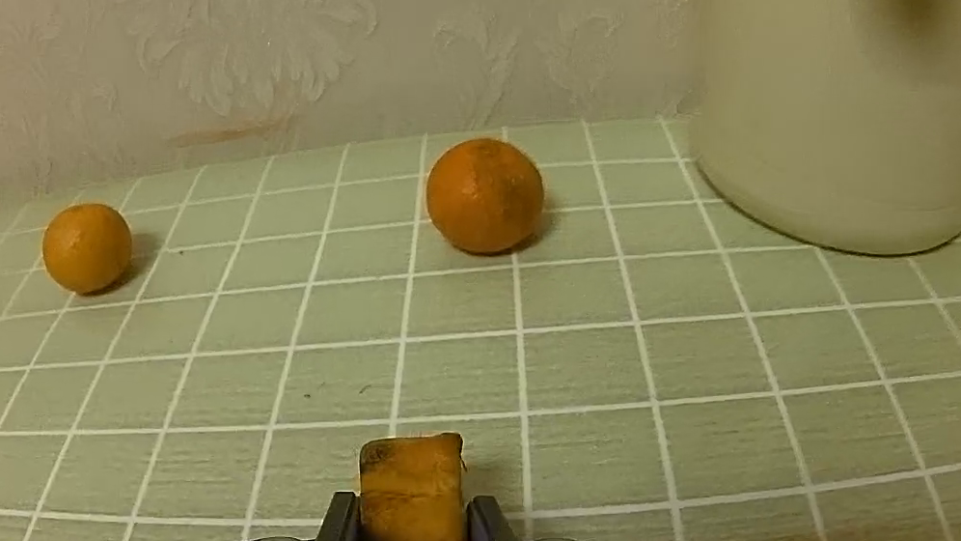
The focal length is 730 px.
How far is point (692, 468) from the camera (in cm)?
18.1
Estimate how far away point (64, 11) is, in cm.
32.3
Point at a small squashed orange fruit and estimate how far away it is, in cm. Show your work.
Pixel: (412, 523)
Edge pixels: (360, 517), (465, 513)
Apparent span = √((465 − 360)² + (517 − 513)²) = 105 px
Physical span ≈ 1.9 cm
Depth = focal length × physical span / apparent span = 730 × 1.9 / 105 = 13.2 cm
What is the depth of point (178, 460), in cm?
21.4
